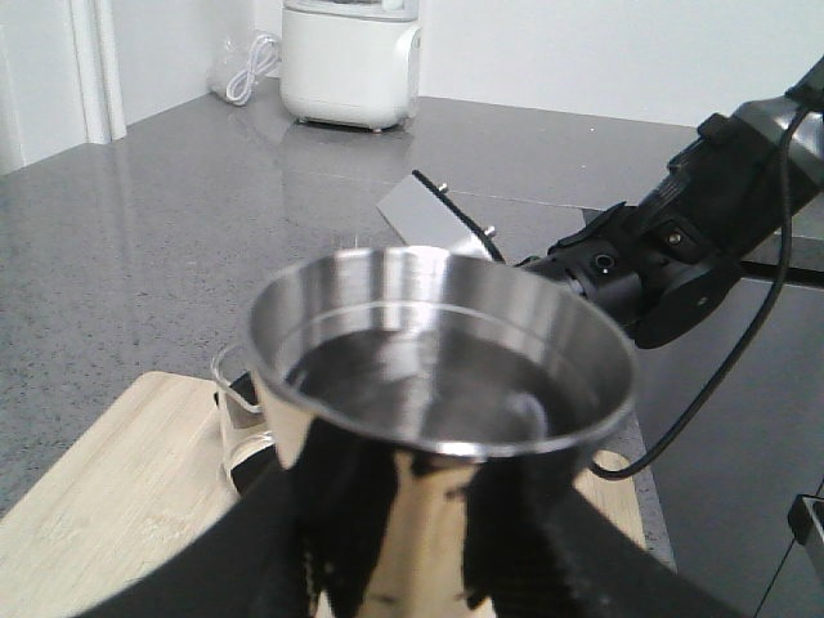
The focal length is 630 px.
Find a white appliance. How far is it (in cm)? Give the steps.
Position in the image: (350, 52)
Endpoints: (281, 65), (419, 65)
Apparent size = 419 - 281 = 138 px
Actual size: about 20.9 cm
Depth = focal length * actual size / apparent size = 630 * 20.9 / 138 = 95.4 cm
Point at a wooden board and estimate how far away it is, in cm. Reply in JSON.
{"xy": [138, 488], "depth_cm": 29.3}
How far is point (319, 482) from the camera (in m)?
0.074
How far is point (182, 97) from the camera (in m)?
1.031
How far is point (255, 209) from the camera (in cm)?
66.7
